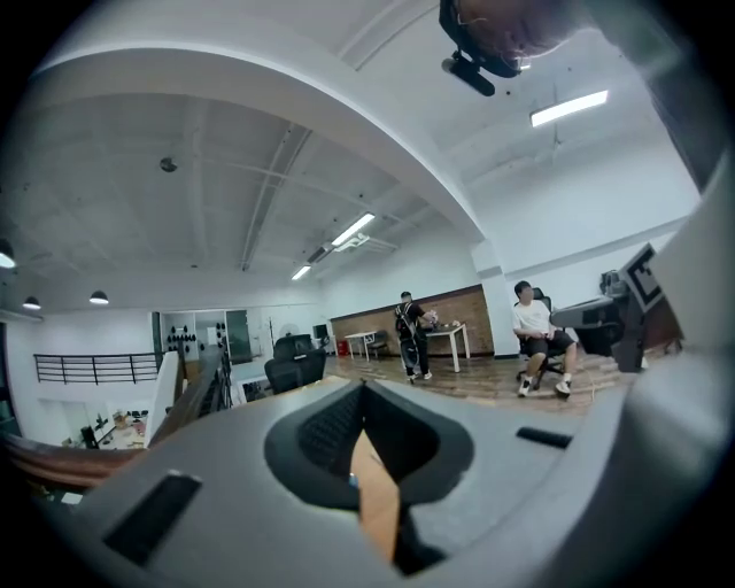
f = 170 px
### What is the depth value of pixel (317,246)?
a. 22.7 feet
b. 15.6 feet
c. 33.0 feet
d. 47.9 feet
b. 15.6 feet

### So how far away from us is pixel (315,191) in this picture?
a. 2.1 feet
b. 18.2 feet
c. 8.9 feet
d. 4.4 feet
c. 8.9 feet

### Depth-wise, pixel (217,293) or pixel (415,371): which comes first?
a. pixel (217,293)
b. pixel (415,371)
b. pixel (415,371)

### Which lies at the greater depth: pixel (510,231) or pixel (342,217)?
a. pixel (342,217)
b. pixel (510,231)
a. pixel (342,217)

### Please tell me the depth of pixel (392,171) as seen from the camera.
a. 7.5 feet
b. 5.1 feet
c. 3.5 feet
c. 3.5 feet

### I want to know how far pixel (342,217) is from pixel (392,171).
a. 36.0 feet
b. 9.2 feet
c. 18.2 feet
b. 9.2 feet

